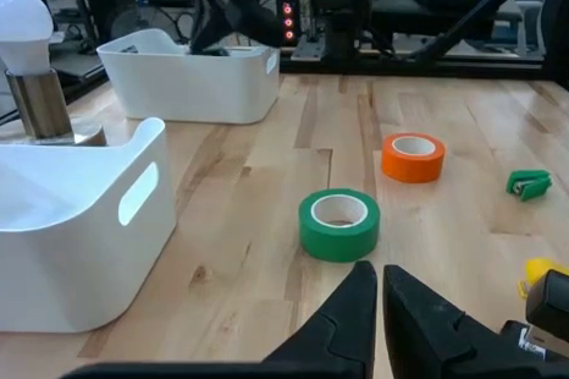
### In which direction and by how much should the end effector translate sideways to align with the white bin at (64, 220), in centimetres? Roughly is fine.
left: 14cm

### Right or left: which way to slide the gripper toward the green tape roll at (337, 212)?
left

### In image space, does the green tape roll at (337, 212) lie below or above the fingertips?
above

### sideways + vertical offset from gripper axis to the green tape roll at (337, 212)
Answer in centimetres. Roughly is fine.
left: 2cm and down: 5cm

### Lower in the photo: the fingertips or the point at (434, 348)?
the point at (434, 348)

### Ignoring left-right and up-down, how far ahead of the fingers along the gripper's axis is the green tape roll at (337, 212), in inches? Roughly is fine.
8in

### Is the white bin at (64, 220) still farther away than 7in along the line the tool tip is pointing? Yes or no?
no

